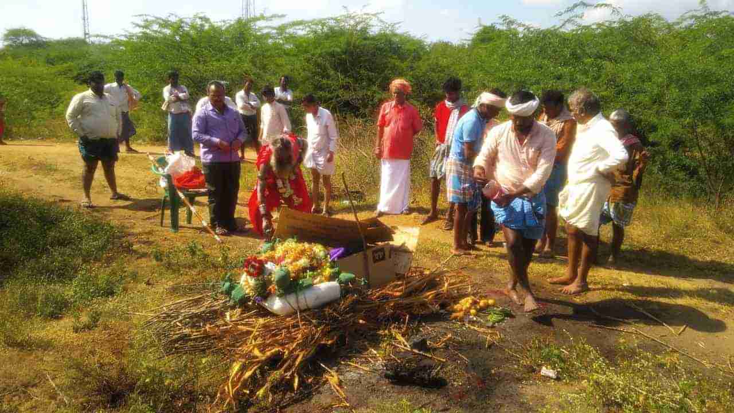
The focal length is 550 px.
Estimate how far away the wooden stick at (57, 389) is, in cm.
358.7
